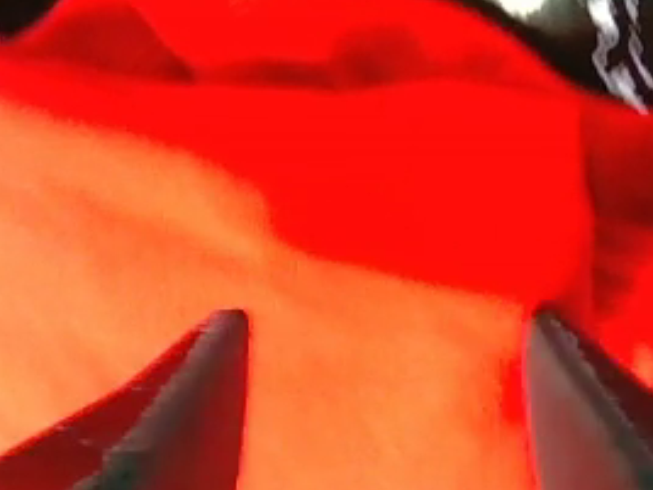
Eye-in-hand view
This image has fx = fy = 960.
1. What's the z-distance of the red cloth at pixel (x=339, y=176) from the camera?
(1) 10.9 cm
(2) 22.2 cm
(3) 15.6 cm
3
2. What's the difference between how far pixel (x=42, y=362) is and how far pixel (x=25, y=86) is from the camera in centimetres?
2.9 cm
3. Length of the straight line joining pixel (x=42, y=362) and the red cloth at pixel (x=339, y=176)?
(1) 8.6 cm
(2) 13.6 cm
(3) 5.5 cm
(4) 21.4 cm
1
4. Determine the distance from pixel (x=18, y=325) to pixel (x=512, y=332).
(1) 10.9 cm
(2) 5.1 cm
1
5. Which is nearer in depth, pixel (x=18, y=325) or pixel (x=79, y=459)?
(1) pixel (x=79, y=459)
(2) pixel (x=18, y=325)
1
6. Pixel (x=25, y=291) to pixel (x=79, y=459), how far?
(1) 24.1 cm
(2) 11.3 cm
(3) 2.5 cm
(4) 5.3 cm
2
7. I need the actual distance from pixel (x=25, y=86) to pixel (x=508, y=281), not the on-screen one.
(1) 9.4 cm
(2) 4.8 cm
1
